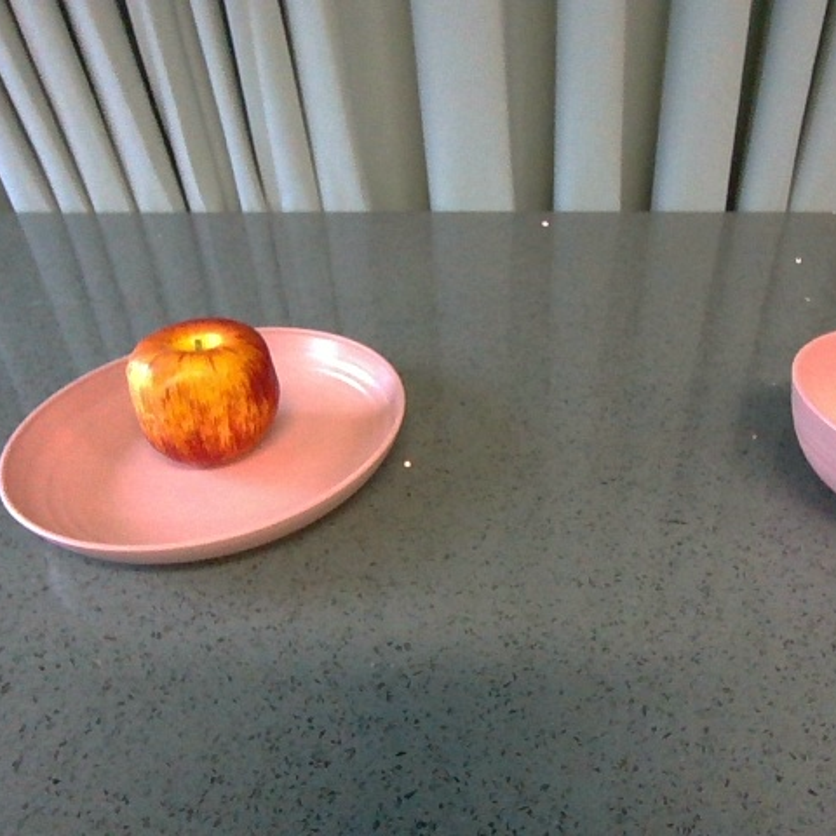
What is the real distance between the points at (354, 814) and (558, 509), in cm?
16.2
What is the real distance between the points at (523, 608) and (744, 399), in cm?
21.4
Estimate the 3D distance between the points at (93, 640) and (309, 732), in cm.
10.3
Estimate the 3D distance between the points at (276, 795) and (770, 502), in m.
0.253
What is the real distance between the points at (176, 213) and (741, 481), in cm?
62.6
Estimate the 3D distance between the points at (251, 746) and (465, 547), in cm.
11.7
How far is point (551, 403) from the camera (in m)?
0.411
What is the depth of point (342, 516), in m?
0.324
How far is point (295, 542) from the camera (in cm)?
31.0
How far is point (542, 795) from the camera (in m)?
0.221
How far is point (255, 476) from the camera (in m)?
0.346
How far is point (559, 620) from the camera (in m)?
0.278
